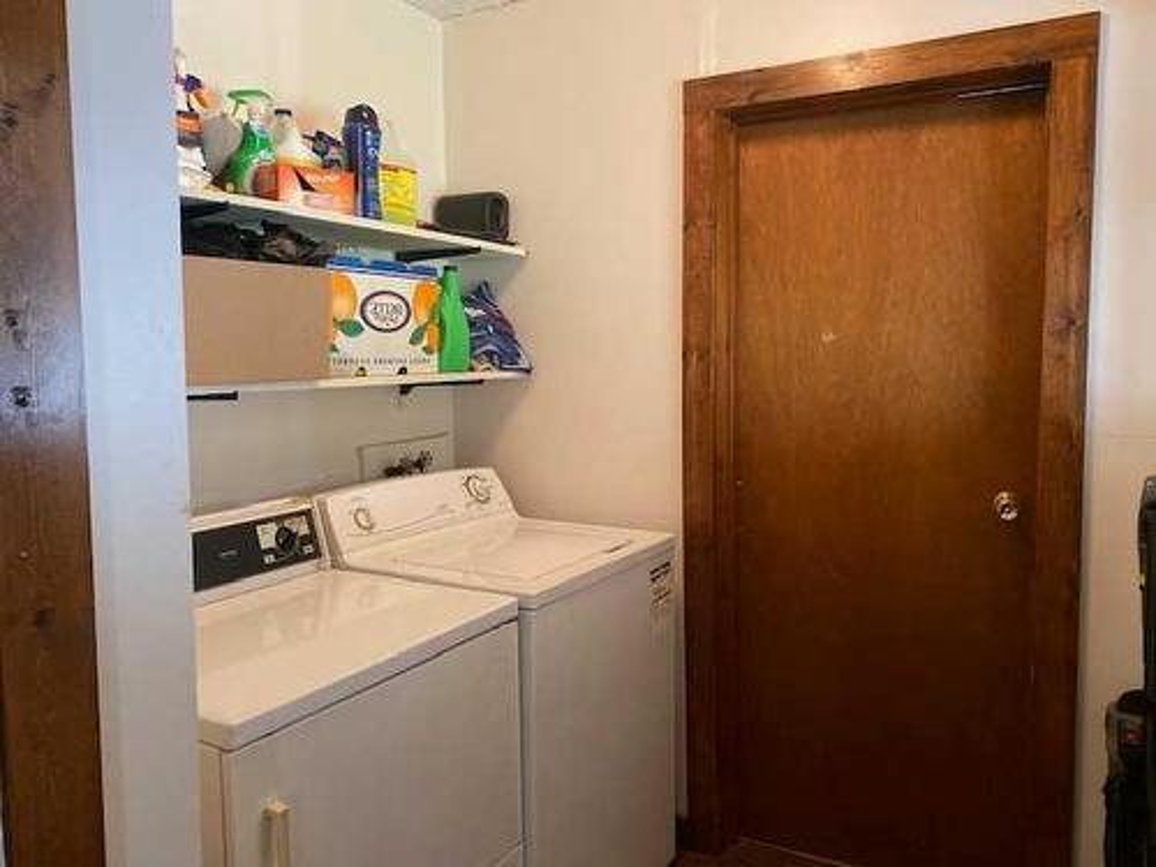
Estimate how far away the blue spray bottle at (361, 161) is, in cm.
202.5
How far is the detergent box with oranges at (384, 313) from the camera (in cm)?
206.2
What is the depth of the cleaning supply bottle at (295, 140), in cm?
190.8
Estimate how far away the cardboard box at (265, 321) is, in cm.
169.8
